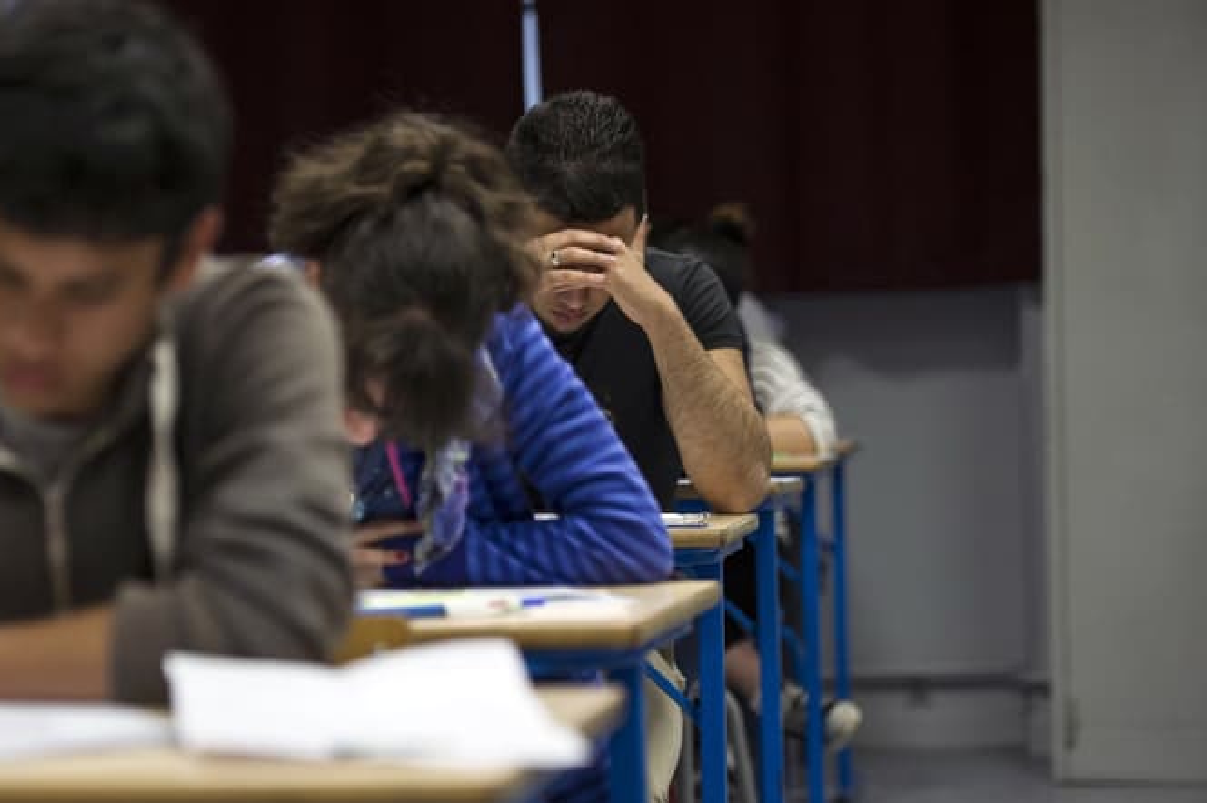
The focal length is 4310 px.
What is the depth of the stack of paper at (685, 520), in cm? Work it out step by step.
Edge pixels: (660, 516), (709, 515)
True size: about 6.7 cm
Size in the image = sqrt((709 - 660)^2 + (516 - 515)^2) = 49 px
Distance from the camera = focal length * true size / size in the image = 4310 * 6.7 / 49 = 589.3 cm
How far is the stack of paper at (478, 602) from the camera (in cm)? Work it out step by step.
Edge pixels: (357, 606), (630, 600)
True size: about 26.5 cm
Size in the image = sqrt((630 - 357)^2 + (606 - 600)^2) = 273 px
Distance from the camera = focal length * true size / size in the image = 4310 * 26.5 / 273 = 418.4 cm
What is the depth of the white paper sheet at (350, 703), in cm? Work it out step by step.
Edge pixels: (173, 733), (588, 743)
True size: about 24.4 cm
Size in the image = sqrt((588 - 173)^2 + (743 - 733)^2) = 415 px
Distance from the camera = focal length * true size / size in the image = 4310 * 24.4 / 415 = 253.4 cm
